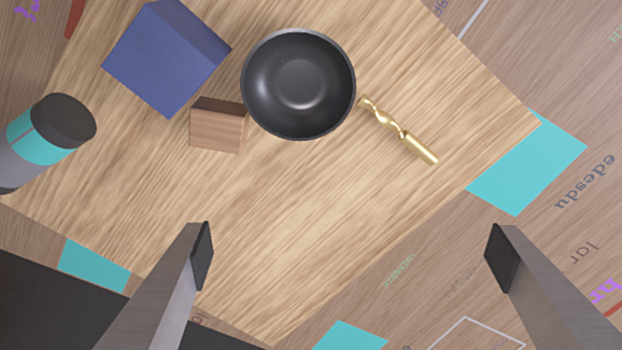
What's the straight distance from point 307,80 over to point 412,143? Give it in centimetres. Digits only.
11.4
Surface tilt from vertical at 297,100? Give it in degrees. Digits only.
90
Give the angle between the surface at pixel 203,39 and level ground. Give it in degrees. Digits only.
90
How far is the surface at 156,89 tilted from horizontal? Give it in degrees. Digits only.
0
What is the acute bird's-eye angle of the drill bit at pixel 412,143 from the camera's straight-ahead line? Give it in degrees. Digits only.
53
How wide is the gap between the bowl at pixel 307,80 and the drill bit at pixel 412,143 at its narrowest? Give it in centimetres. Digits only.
1.3
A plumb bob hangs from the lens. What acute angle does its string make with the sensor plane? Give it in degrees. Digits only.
60
